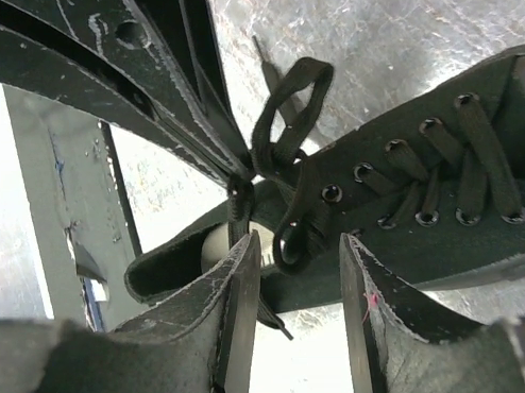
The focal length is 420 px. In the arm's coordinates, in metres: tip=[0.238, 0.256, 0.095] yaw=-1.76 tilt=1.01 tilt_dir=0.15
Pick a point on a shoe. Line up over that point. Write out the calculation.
Shoe: pixel (509, 169)
Going straight down, the gripper lands at: (315, 244)
Error right in the image: about 0.068 m
Error up in the image: about 0.028 m
Image right, in the arm's axes = (cos(yaw), sin(yaw)) = (cos(-1.76), sin(-1.76)) = (-0.188, -0.982)
Image up, in the arm's axes = (-sin(yaw), cos(yaw)) = (0.982, -0.188)
Move = error right * image right + error up * image up = 0.068 * (-0.188, -0.982) + 0.028 * (0.982, -0.188) = (0.015, -0.072) m
New position = tip + move = (0.238, 0.256) + (0.015, -0.072) = (0.253, 0.184) m
Distance to move = sqrt(0.015^2 + (-0.072)^2) = 0.074 m
Lined up before the move (within 0.02 m)? 0.074 >= 0.02, so no
